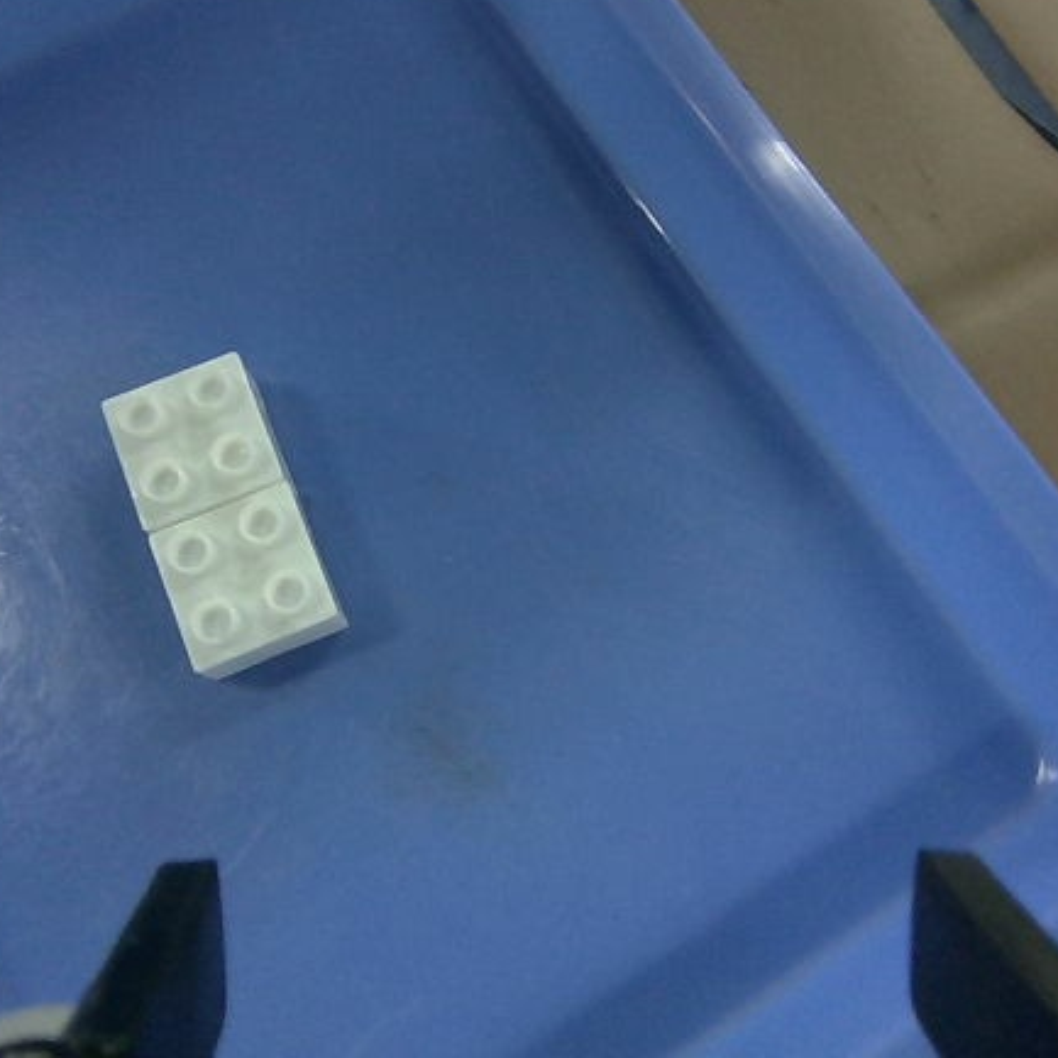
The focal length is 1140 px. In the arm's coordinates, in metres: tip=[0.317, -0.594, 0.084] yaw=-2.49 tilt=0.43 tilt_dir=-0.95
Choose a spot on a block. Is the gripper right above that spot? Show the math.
Block: pixel (240, 568)
Going straight down, the gripper lands at: (533, 870)
Offset right in the picture ≈ -0.060 m
Offset up in the picture ≈ 0.062 m
Picture right, in the arm's axes = (cos(yaw), sin(yaw)) = (cos(-2.49), sin(-2.49)) = (-0.795, -0.606)
Picture up, in the arm's axes = (-sin(yaw), cos(yaw)) = (0.606, -0.795)
Move = offset right × picture right + offset up × picture up = -0.060 × (-0.795, -0.606) + 0.062 × (0.606, -0.795) = (0.085, -0.013) m
New position = tip + move = (0.317, -0.594) + (0.085, -0.013) = (0.402, -0.607) m
Distance to move = √(0.085² + (-0.013)²) = 0.086 m
Lined up (within 0.02 m)? 0.086 ≥ 0.02, so no
